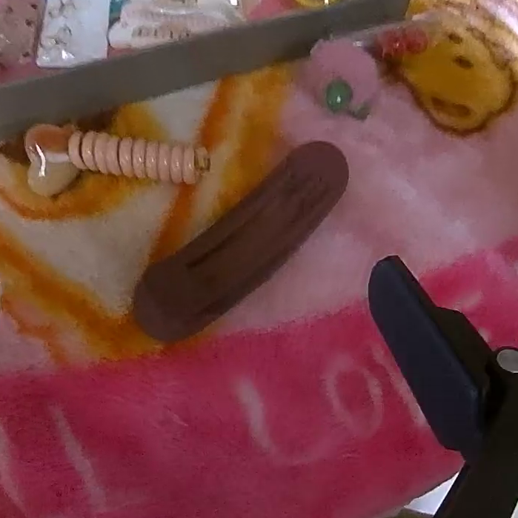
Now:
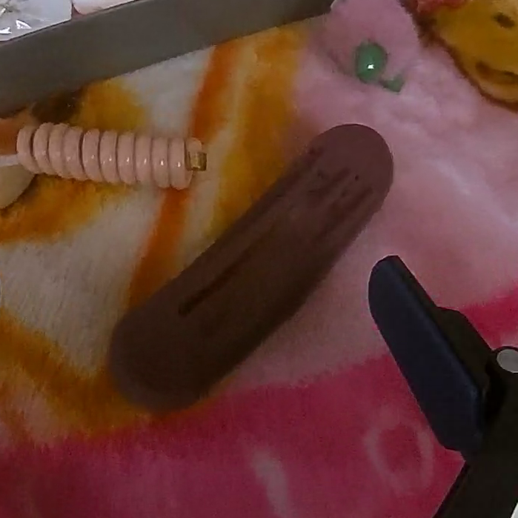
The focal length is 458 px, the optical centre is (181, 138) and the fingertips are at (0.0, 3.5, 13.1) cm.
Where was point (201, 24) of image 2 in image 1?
[210, 63]
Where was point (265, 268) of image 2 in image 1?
[250, 243]
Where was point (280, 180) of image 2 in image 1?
[264, 180]
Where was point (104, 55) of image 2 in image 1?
[133, 84]
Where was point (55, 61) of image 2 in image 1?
[95, 86]
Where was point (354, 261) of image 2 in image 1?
[318, 242]
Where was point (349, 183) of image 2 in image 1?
[314, 184]
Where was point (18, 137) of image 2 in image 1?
[70, 141]
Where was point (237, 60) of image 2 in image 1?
[237, 92]
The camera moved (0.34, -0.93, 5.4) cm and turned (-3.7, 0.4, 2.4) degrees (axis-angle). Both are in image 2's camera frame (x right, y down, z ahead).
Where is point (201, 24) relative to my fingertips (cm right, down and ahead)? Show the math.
Match in image 1: (210, 63)
Lens distortion: small
Without the rotation = (210, 63) rotated by (3.7, -0.4, -2.4) degrees = (203, 31)
Shift in y = 31 - 24 = 7 px, too small to triangulate
Depth ≈ 18.0 cm
Right of the camera = (x - centre x) * depth / focal length = (201 - 181) * 18.0 / 458 = 0.8 cm
Down from the camera = (y - centre y) * depth / focal length = (24 - 138) * 18.0 / 458 = -4.5 cm
From the fingertips = (right, down, depth) - fingertips = (0.8, -4.5, 18.0) - (0.0, 3.5, 13.1) = (0.8, -8.0, 4.9) cm
Between the fingers? no
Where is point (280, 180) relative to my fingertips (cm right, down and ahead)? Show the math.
Match in image 1: (264, 180)
Lens distortion: small
Without the rotation = (264, 180) rotated by (3.7, -0.4, -2.4) degrees = (261, 147)
Shift in y = 147 - 180 = -33 px
Pixels from centre = 147 - 138 = 9 px
Depth = (focal length * move down - pixels from centre * move ahead) / shift = (458 * (-0.93) - 9 * 5.4) / (-33) = (-425.94 - 48.6) / (-33) = -474.54 / (-33) = 14.4 cm
Right of the camera = (x - centre x) * depth / focal length = (280 - 181) * 14.4 / 458 = 3.1 cm
Down from the camera = (y - centre y) * depth / focal length = (180 - 138) * 14.4 / 458 = 1.3 cm
From the fingertips = (right, down, depth) - fingertips = (3.1, 1.3, 14.4) - (0.0, 3.5, 13.1) = (3.1, -2.2, 1.3) cm
Between the fingers? no
